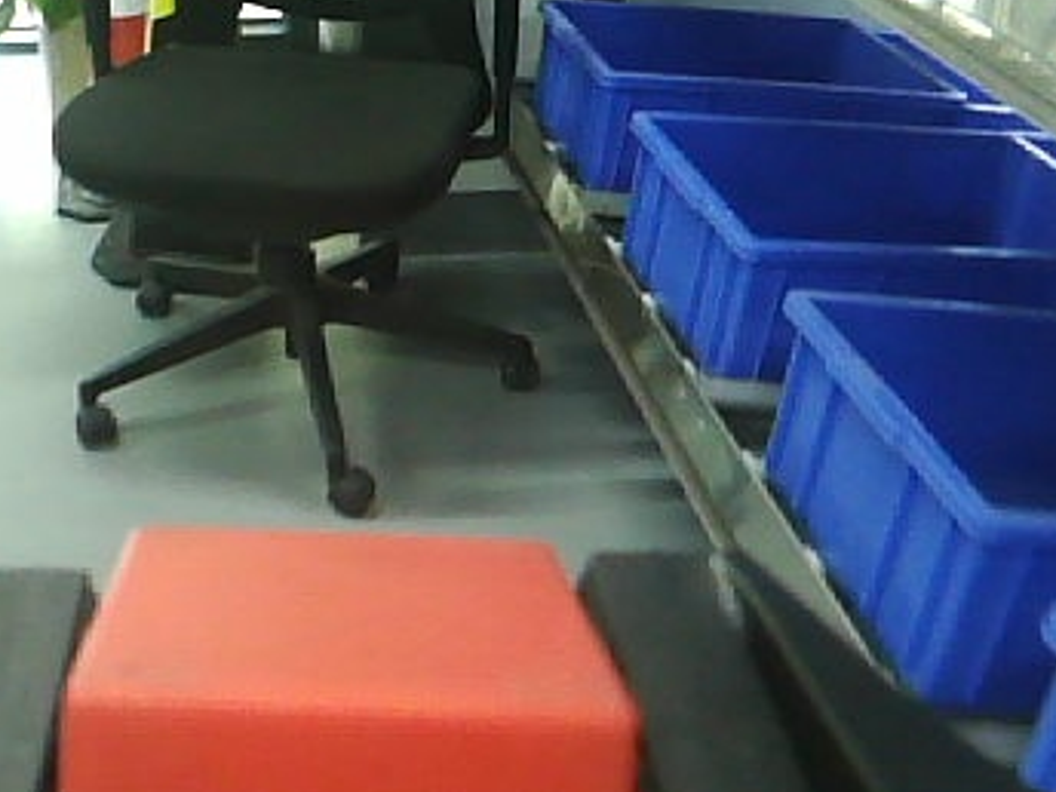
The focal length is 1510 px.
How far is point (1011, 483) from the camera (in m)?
1.34
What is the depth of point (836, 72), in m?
2.10
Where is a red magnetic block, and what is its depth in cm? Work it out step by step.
Position in the image: (351, 750)
Edges: (59, 781), (636, 781)
Apparent size = 636 − 59 = 577 px
Real size ≈ 3.2 cm
Depth = focal length × real size / apparent size = 1510 × 3.2 / 577 = 8.4 cm
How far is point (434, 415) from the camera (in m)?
2.03
